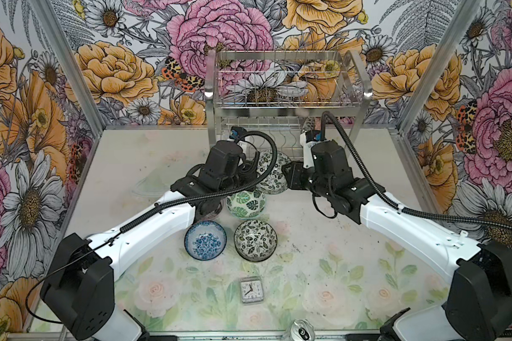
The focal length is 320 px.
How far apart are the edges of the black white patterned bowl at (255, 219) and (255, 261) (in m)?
0.11
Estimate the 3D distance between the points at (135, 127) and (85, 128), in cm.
18.1
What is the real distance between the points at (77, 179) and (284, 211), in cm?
72.0
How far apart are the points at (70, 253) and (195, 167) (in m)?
0.28
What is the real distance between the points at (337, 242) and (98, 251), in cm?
70.2
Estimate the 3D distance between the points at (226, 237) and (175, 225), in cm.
36.3
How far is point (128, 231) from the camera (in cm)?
48.6
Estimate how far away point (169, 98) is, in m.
1.16
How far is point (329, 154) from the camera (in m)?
0.63
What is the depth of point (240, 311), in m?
0.81
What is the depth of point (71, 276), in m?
0.47
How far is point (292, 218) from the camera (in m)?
0.99
